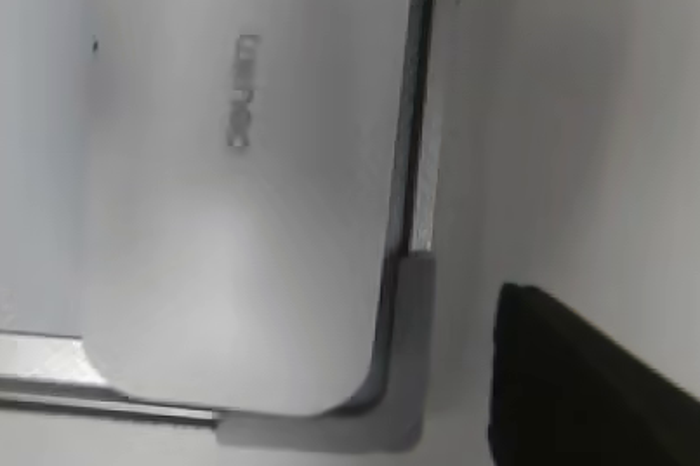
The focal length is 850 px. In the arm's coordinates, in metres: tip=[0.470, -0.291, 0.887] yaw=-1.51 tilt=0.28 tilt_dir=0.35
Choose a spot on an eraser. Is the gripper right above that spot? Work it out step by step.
Eraser: pixel (250, 99)
Going straight down, the gripper lands at: (253, 243)
Offset right in the picture ~ -0.001 m
Offset up in the picture ~ 0.030 m
Picture right, in the arm's axes = (cos(yaw), sin(yaw)) = (cos(-1.51), sin(-1.51)) = (0.061, -0.998)
Picture up, in the arm's axes = (-sin(yaw), cos(yaw)) = (0.998, 0.061)
Move = offset right * picture right + offset up * picture up = -0.001 * (0.061, -0.998) + 0.030 * (0.998, 0.061) = (0.030, 0.003) m
New position = tip + move = (0.470, -0.291) + (0.030, 0.003) = (0.500, -0.288) m
Distance to move = sqrt(0.030**2 + 0.003**2) = 0.030 m
Lined up (within 0.02 m)? 0.030 >= 0.02, so no
